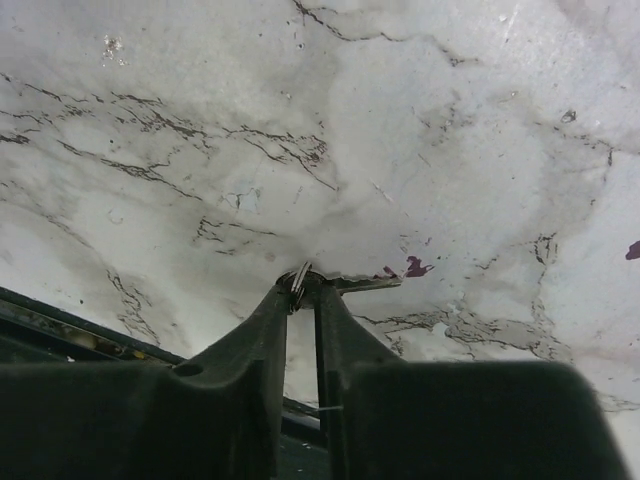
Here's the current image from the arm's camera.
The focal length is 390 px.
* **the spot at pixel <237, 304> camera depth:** 15.9 centimeters
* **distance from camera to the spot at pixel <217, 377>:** 6.7 centimeters
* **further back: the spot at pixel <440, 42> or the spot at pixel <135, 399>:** The spot at pixel <440, 42>
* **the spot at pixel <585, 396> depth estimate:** 3.1 centimeters
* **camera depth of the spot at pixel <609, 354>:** 16.6 centimeters
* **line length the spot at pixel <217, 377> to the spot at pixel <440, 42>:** 10.1 centimeters
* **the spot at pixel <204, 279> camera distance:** 15.3 centimeters
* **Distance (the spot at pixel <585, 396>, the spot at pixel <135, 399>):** 3.8 centimeters
